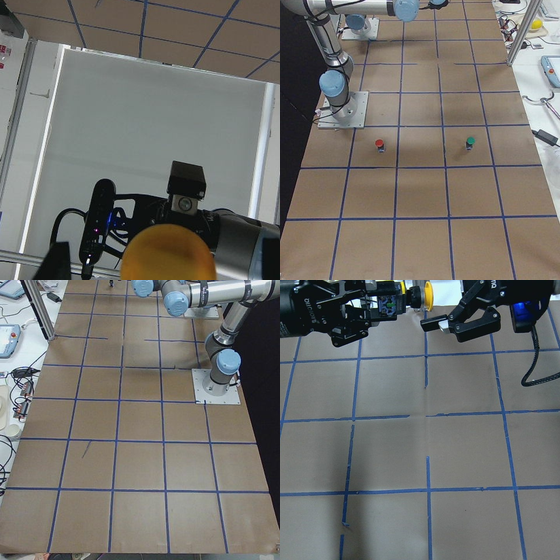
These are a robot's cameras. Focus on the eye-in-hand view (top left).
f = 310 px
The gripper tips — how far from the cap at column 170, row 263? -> 2.4 cm
